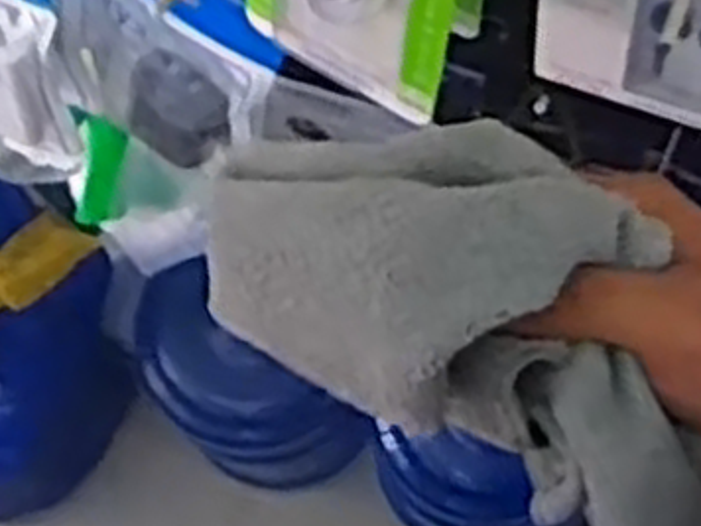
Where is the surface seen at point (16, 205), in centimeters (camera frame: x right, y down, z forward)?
(-32.1, -5.5, 147.3)

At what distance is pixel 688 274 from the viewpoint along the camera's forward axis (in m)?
0.419

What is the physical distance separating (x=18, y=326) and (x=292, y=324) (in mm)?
1193

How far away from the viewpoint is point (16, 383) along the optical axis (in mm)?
1614

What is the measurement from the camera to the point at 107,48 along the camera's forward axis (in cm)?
69.5

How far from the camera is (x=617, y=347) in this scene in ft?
1.384

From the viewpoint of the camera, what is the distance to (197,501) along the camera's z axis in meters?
1.909

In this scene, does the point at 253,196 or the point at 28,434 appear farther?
the point at 28,434

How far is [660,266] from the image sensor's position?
0.424 meters

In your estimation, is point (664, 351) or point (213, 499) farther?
point (213, 499)

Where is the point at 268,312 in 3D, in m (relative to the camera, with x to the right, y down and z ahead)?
(-0.024, 0.014, 0.440)

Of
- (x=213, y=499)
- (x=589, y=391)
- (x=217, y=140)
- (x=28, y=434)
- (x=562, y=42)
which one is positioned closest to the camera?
(x=589, y=391)

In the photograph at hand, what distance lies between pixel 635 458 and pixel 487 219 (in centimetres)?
8.5

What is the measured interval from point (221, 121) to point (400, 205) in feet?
0.977

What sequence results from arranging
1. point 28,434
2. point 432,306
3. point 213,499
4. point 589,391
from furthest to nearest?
point 213,499
point 28,434
point 589,391
point 432,306

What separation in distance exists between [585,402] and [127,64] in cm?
33.8

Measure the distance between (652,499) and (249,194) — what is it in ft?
0.480

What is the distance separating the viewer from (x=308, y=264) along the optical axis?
41.4cm

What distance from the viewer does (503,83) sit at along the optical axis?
2.202 feet

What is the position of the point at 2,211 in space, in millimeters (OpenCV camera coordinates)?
(-330, -49, 1456)

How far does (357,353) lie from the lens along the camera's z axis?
1.346 feet

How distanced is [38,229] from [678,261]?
1.151 meters

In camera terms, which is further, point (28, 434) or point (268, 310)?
point (28, 434)
